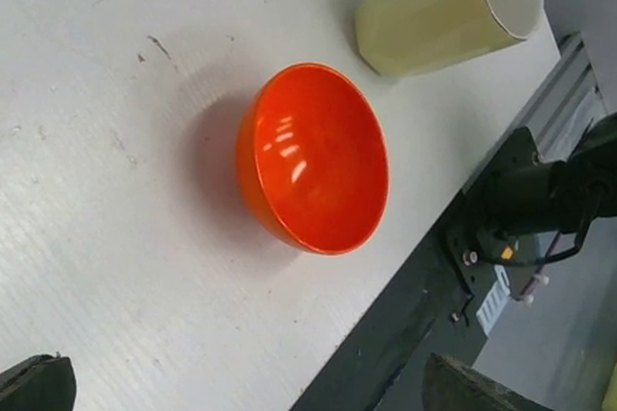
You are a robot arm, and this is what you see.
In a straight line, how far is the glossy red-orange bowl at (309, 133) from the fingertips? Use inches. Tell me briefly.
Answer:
Around 10.9 inches, I'd say.
